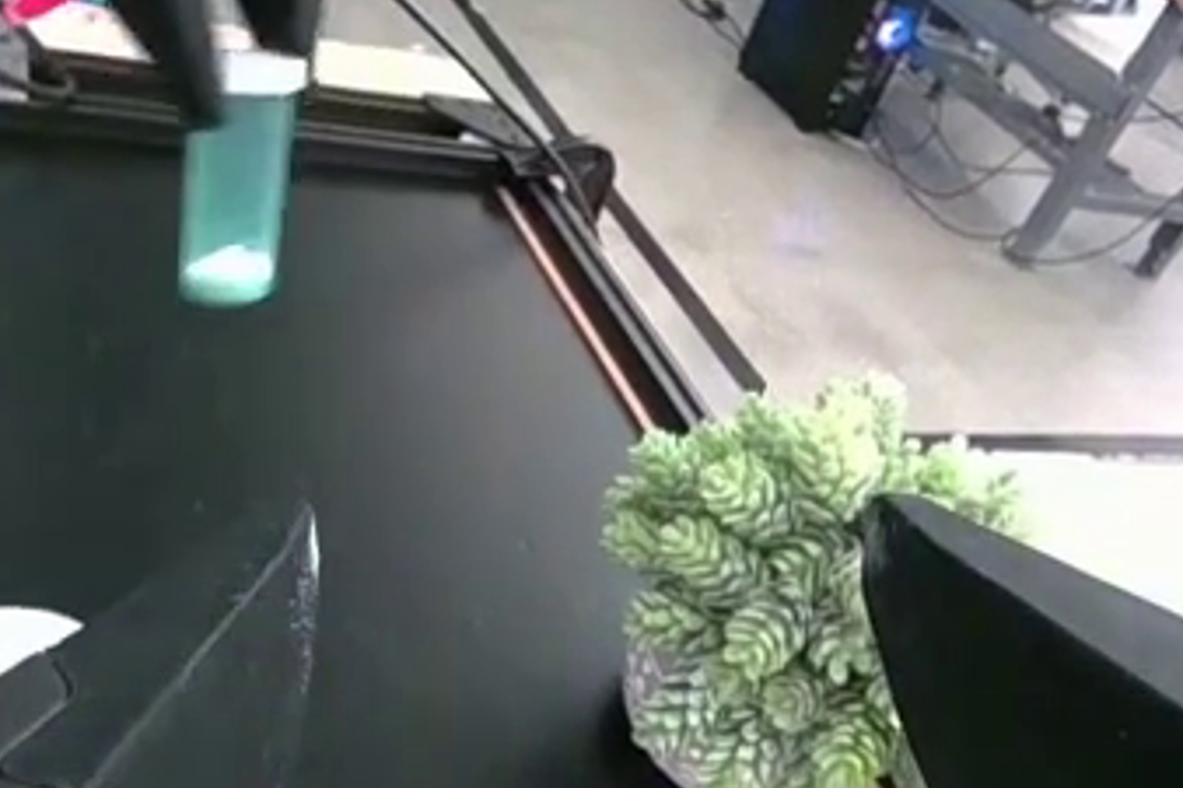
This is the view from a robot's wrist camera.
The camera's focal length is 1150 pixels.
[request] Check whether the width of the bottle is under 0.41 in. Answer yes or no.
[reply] No.
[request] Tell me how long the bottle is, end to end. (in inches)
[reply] 2.6 in.
